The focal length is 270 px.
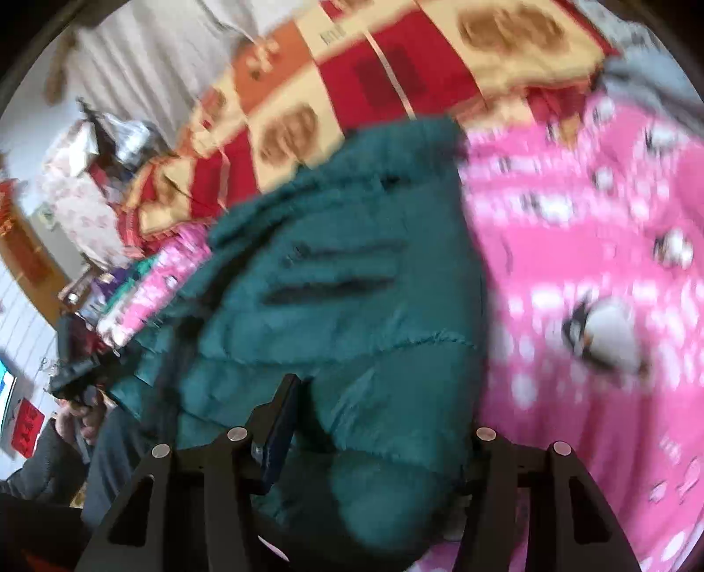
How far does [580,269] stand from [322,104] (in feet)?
1.79

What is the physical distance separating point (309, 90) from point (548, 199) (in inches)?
20.75

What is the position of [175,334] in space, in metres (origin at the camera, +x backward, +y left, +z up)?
(-0.231, 0.180, -0.022)

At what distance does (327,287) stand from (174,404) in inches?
6.43

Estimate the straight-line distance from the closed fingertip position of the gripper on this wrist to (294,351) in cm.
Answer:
4.1

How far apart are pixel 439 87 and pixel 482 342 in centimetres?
44.5

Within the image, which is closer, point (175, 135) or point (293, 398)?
point (293, 398)

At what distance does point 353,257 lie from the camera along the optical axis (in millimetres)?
186

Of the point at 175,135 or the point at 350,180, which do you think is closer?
the point at 350,180

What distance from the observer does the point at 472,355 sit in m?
0.10

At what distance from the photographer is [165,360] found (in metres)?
0.21

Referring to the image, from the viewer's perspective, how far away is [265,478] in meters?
0.06

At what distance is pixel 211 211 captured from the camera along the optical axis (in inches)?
26.44

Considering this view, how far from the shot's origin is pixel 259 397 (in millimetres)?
138

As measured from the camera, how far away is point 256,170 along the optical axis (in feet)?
1.92

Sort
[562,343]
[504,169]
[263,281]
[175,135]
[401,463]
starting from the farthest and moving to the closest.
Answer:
[175,135] → [504,169] → [263,281] → [562,343] → [401,463]

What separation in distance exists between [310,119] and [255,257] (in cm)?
39.5

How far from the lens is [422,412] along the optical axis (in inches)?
3.39

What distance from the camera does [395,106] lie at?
37.3 centimetres

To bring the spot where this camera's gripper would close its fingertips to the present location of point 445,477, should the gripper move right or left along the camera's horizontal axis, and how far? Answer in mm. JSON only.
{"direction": "right", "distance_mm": 27}

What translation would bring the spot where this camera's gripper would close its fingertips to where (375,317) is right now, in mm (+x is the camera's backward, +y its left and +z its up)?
(-2, -9, 34)

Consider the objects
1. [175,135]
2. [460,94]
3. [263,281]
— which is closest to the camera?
[263,281]

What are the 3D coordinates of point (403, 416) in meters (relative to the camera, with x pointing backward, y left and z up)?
(-0.087, -0.017, -0.036)

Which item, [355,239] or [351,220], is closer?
[355,239]

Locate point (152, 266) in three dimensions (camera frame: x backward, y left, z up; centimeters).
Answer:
(-65.0, 61.2, 13.6)

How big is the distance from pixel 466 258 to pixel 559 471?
11.5cm

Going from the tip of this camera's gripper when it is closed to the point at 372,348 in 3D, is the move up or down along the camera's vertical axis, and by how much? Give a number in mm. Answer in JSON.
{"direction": "up", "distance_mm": 20}
